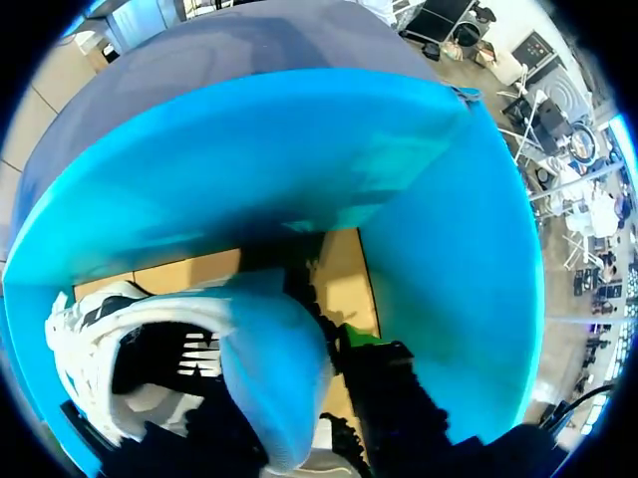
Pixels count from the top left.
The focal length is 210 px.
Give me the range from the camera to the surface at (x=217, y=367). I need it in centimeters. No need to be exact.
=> about 10 cm
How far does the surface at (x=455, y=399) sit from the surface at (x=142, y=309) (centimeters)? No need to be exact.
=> about 15 cm
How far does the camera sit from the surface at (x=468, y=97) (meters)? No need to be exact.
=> about 0.04 m
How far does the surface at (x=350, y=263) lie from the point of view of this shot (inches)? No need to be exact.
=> about 6 in
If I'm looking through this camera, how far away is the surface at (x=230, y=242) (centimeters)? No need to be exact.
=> about 13 cm
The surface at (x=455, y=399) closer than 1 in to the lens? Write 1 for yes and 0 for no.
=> 0
